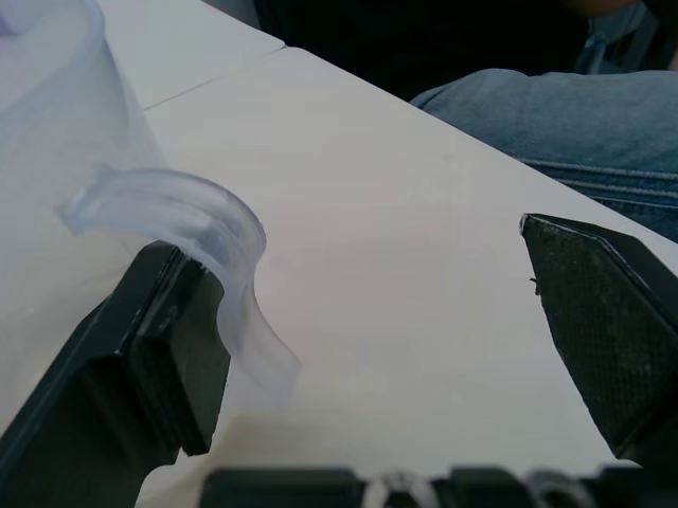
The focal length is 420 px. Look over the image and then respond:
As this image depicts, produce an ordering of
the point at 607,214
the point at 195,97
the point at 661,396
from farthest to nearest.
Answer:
the point at 195,97
the point at 607,214
the point at 661,396

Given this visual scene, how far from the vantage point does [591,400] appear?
0.236 feet

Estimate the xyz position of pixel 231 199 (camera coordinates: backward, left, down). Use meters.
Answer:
(-0.076, 0.020, -0.009)

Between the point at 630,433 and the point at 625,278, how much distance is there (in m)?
0.024

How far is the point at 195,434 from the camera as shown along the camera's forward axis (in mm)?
66

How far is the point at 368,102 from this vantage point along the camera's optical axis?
28.0 cm

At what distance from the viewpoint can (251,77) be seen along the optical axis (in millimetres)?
311

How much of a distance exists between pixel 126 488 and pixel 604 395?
7.7 centimetres

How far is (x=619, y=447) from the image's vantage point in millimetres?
65

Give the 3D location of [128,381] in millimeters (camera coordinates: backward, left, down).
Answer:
(-57, 29, 18)

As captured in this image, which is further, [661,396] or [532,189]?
[532,189]

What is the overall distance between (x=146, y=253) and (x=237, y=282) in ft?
0.052

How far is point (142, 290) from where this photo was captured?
0.204ft

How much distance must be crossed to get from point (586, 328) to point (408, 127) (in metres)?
0.203

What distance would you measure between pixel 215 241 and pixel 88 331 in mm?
23

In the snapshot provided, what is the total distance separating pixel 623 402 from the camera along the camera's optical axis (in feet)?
0.211

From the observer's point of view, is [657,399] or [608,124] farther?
[608,124]

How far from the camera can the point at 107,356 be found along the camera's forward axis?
54 millimetres

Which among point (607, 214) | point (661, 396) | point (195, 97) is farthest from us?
point (195, 97)

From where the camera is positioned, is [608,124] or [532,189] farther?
[608,124]

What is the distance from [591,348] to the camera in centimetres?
7.2

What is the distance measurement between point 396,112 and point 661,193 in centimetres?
24.4

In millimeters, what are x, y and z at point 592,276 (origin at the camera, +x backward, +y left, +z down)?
(-72, -44, 5)
